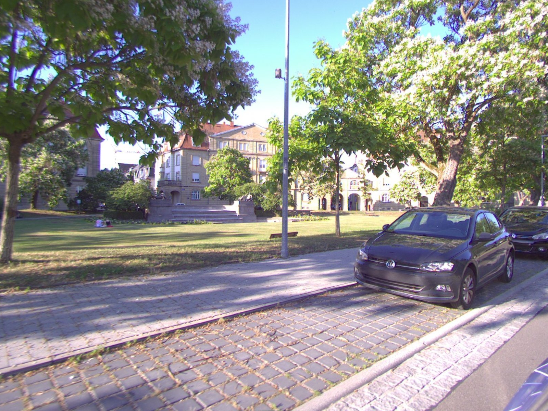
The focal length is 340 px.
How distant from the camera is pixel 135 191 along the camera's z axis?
43.0 meters

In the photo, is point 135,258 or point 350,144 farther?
point 350,144

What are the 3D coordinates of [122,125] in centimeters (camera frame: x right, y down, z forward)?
(-331, -168, 739)

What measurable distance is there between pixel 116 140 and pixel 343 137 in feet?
21.5

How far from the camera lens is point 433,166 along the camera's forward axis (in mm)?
20175

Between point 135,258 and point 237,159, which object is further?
point 237,159

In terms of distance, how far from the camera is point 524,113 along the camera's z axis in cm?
1721

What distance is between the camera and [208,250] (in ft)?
27.3

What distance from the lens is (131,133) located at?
7.26m

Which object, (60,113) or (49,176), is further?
(49,176)

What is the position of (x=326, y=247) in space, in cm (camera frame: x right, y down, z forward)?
(152, 118, 991)

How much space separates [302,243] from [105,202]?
3854 cm

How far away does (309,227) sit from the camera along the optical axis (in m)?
31.2

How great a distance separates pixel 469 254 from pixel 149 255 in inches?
238

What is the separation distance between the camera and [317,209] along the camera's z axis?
241 feet

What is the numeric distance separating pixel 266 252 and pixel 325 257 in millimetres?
1479

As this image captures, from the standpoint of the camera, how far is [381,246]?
17.8 feet

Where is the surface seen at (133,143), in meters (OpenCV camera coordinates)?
(-3.02, -1.28, 7.27)

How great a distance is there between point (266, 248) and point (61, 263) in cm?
466

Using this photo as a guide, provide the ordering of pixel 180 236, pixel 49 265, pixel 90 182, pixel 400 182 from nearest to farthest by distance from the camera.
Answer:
pixel 49 265, pixel 180 236, pixel 90 182, pixel 400 182

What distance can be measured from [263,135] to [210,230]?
51.7ft

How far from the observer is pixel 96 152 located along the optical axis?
69004 millimetres

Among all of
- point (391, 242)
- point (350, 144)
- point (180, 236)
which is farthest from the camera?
point (180, 236)
